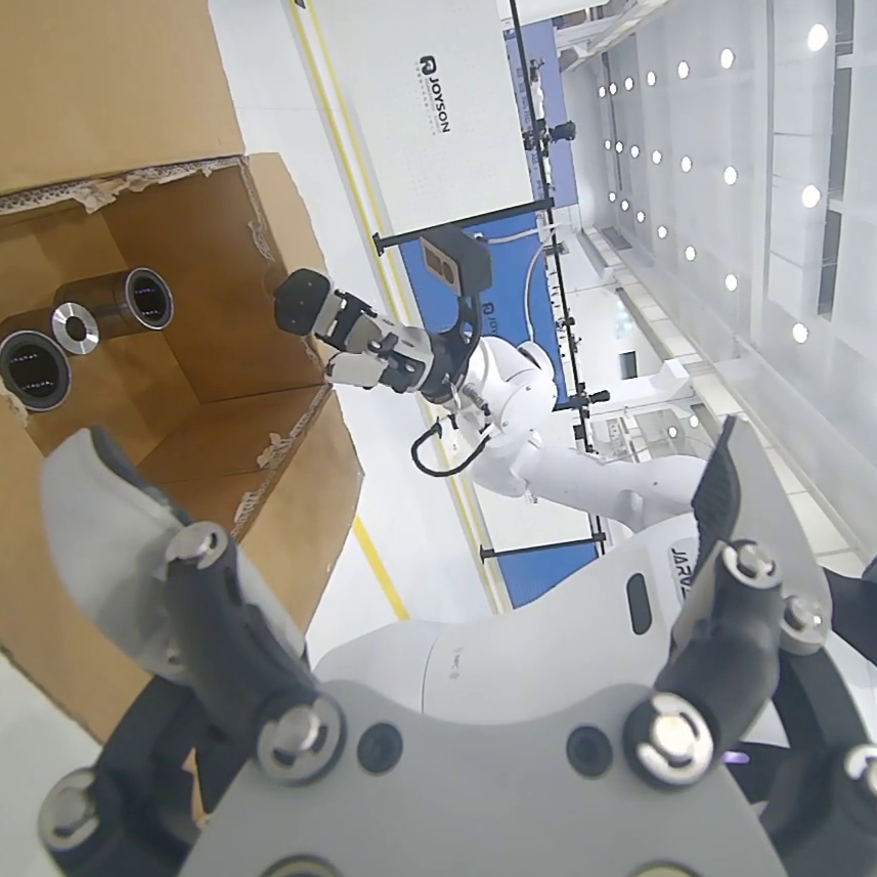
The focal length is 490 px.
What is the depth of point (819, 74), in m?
4.746
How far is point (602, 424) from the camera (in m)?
7.311
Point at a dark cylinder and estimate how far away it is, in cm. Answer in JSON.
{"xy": [128, 303], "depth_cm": 37.0}
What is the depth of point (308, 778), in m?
0.055
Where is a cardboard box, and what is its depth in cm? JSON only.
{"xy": [50, 130], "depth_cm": 21.7}
